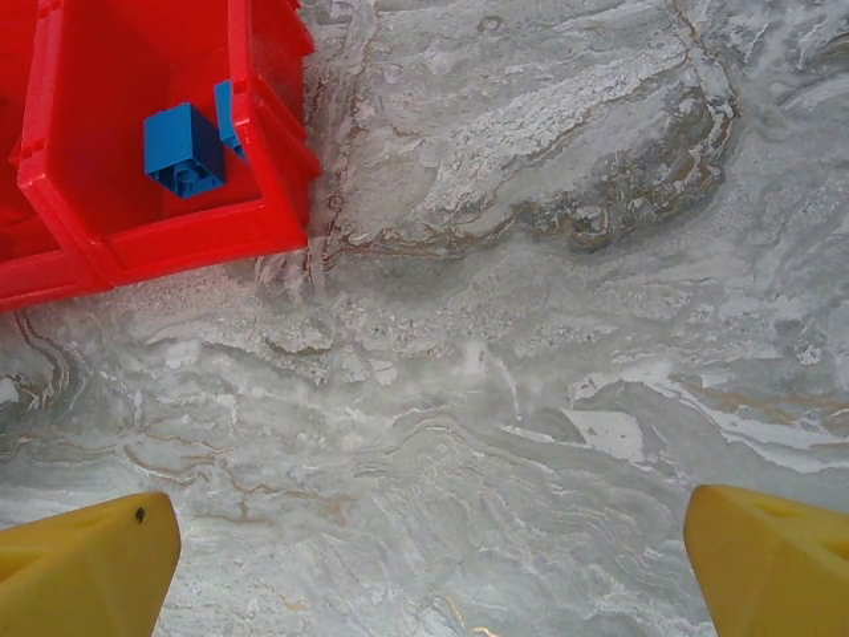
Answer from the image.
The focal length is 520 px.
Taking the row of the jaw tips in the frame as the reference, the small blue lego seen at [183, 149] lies above it.
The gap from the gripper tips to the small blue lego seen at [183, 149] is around 27.2 centimetres.
